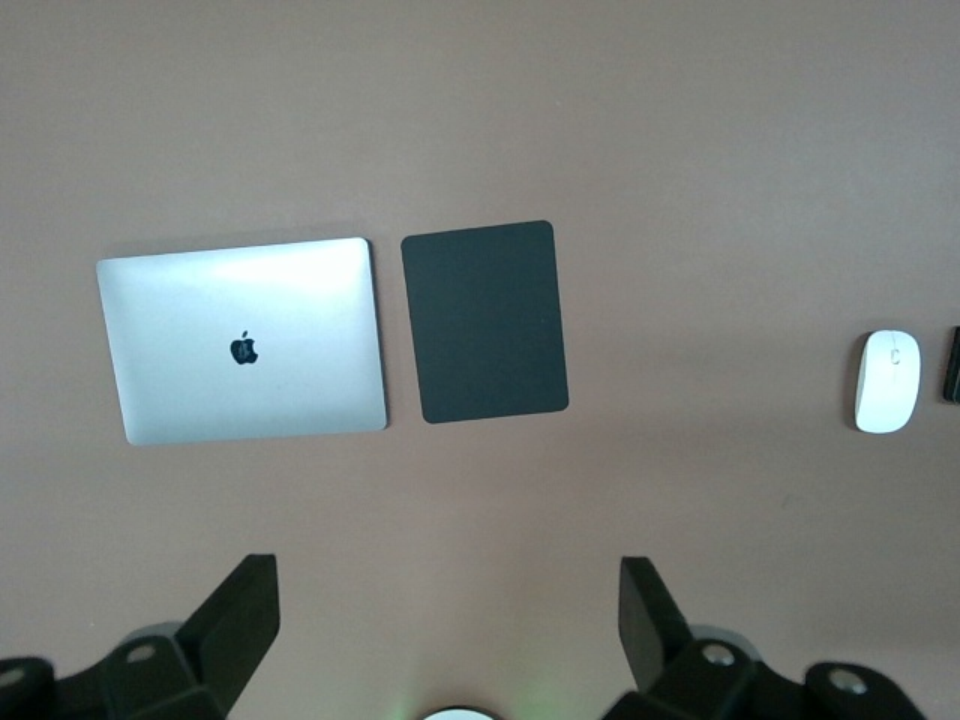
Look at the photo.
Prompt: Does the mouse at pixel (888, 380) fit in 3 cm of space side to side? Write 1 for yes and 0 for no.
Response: 0

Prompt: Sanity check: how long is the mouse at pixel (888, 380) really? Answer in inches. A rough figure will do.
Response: 4 in.

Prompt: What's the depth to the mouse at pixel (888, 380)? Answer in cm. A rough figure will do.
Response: 61 cm.

